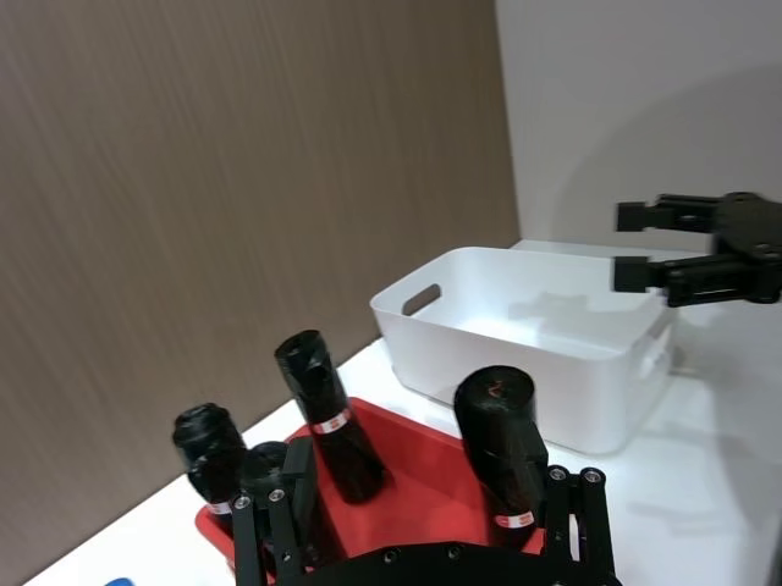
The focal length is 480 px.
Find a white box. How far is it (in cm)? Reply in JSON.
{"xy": [541, 314], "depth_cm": 62.7}
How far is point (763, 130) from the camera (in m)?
0.633
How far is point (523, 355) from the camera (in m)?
0.429
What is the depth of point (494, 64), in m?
0.820
